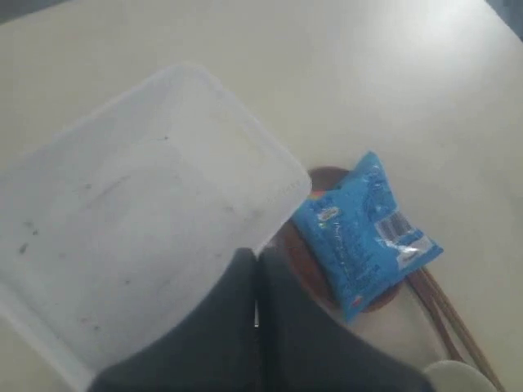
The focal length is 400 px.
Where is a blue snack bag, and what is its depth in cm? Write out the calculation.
Location: (364, 242)
Edges: (329, 191), (394, 284)
Span in the image = √((394 - 329)² + (284 - 191)²) = 113 px
True span ≈ 10.4 cm
Distance from the camera = focal length · true span / span in the image = 400 · 10.4 / 113 = 36.8 cm
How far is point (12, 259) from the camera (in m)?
0.31
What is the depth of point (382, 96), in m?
0.53
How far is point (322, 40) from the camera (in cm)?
53.4
